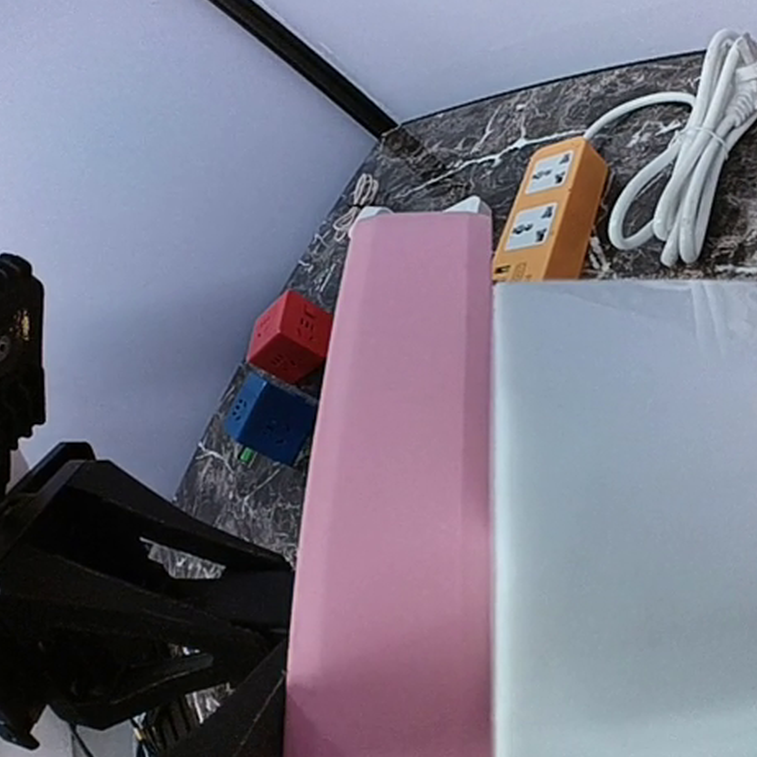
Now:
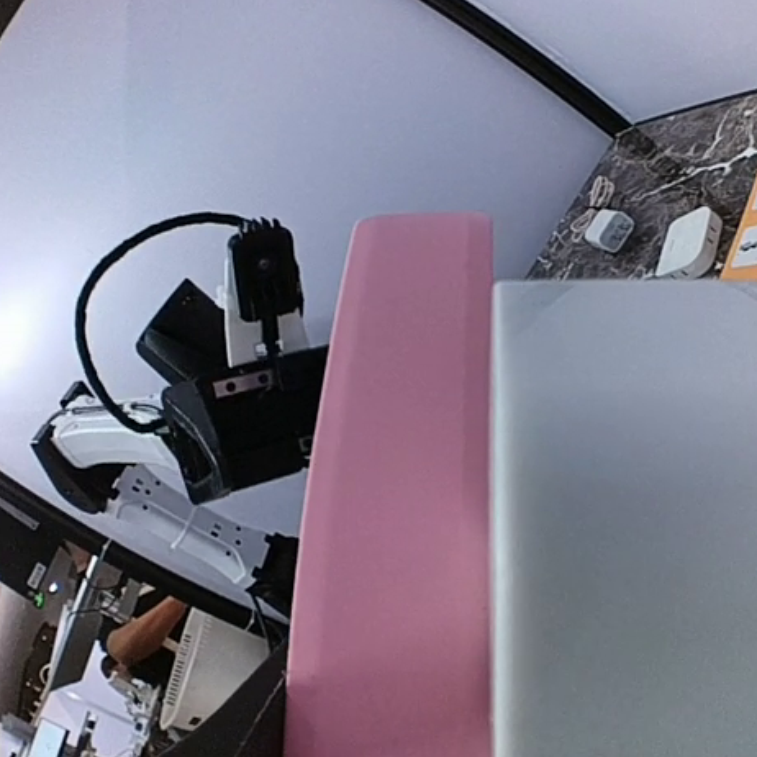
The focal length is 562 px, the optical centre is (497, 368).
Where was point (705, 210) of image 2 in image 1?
[474, 200]
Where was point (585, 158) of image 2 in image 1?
[350, 158]
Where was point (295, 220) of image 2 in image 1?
[51, 226]
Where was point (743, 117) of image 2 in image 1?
[515, 110]
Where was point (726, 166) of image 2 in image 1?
[496, 157]
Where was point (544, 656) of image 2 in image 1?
moved
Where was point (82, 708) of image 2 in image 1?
out of view
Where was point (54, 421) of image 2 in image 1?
out of view
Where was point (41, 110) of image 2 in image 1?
out of view
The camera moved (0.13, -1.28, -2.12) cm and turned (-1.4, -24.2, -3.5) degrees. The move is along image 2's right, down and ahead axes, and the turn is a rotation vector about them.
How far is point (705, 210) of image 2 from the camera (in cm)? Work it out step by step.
Same point in image 1: (474, 200)
Lens distortion: too large to triangulate
Depth by eye ≈ 43.1 cm
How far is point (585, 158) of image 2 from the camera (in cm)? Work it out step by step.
Same point in image 1: (350, 158)
Lens distortion: too large to triangulate
Depth by eye ≈ 81.6 cm
